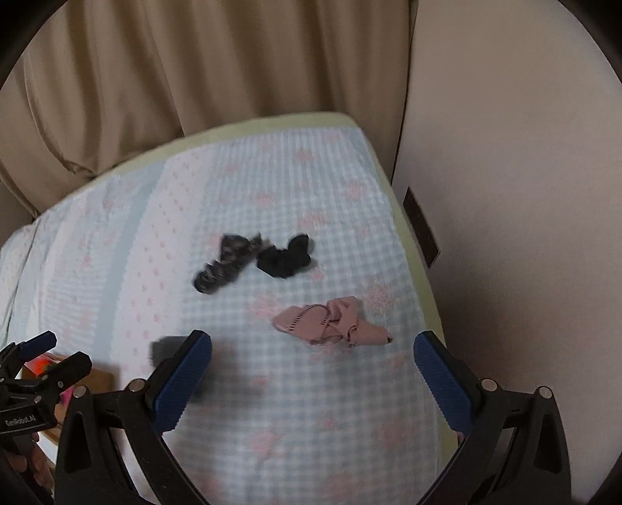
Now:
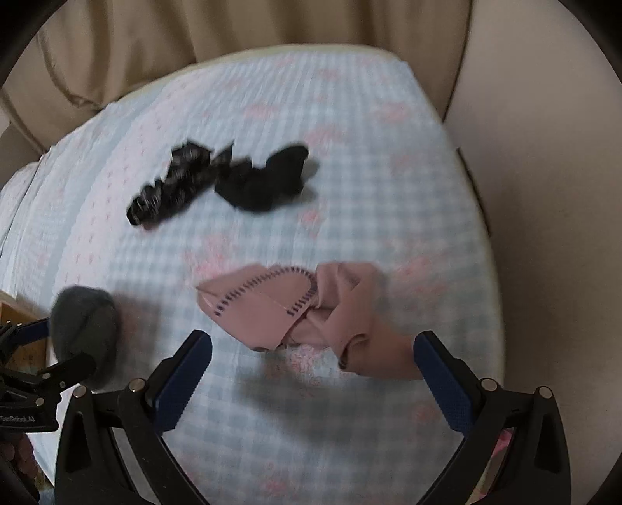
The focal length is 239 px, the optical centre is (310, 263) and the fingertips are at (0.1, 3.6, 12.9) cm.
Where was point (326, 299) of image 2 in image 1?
[335, 316]
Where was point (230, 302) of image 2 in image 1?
[295, 323]
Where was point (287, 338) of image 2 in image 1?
[323, 334]
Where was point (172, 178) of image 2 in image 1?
[226, 260]
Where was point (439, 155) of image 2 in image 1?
[384, 223]
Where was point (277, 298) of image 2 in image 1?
[314, 318]
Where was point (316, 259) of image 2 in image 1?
[324, 298]
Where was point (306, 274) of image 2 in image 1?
[322, 306]
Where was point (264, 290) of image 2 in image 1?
[308, 316]
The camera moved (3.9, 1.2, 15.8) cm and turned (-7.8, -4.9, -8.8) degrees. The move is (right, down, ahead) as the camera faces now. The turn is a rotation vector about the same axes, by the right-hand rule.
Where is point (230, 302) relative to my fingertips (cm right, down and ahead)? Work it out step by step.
Match in image 1: (295, 323)
Lens distortion: small
Corrected for the turn = (295, 323) rotated by (7.8, 4.9, 8.8) degrees = (309, 288)
Shift in x = 309 - 230 = 79 px
Pixels from centre = 309 - 310 = -1 px
Depth = (focal length * move right - pixels from centre * move ahead) / shift = (239 * 3.9 - (-1) * 15.8) / 79 = (932.1 - (-15.8)) / 79 = 947.9 / 79 = 12.0 cm
Right of the camera: about -4.2 cm
Down from the camera: about 2.0 cm
Offset = (right, down, depth) - fingertips = (-4.2, 2.0, 12.0) - (0.1, 3.6, 12.9) = (-4.3, -1.6, -0.9) cm
Is that point where the fingertips would close? maybe
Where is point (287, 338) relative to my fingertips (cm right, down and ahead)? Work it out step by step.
Match in image 1: (323, 334)
Lens distortion: small
Corrected for the turn = (323, 334) rotated by (7.8, 4.9, 8.8) degrees = (335, 303)
Shift in x = 335 - 287 = 48 px
Pixels from centre = 335 - 310 = 25 px
Depth = (focal length * move right - pixels from centre * move ahead) / shift = (239 * 3.9 - 25 * 15.8) / 48 = (932.1 - 395) / 48 = 537.1 / 48 = 11.2 cm
Right of the camera = (x - centre x) * depth / focal length = (287 - 310) * 11.2 / 239 = -1.1 cm
Down from the camera = (y - centre y) * depth / focal length = (338 - 263) * 11.2 / 239 = 3.5 cm
Offset = (right, down, depth) - fingertips = (-1.1, 3.5, 11.2) - (0.1, 3.6, 12.9) = (-1.2, -0.1, -1.7) cm
Is that point where the fingertips would close? yes
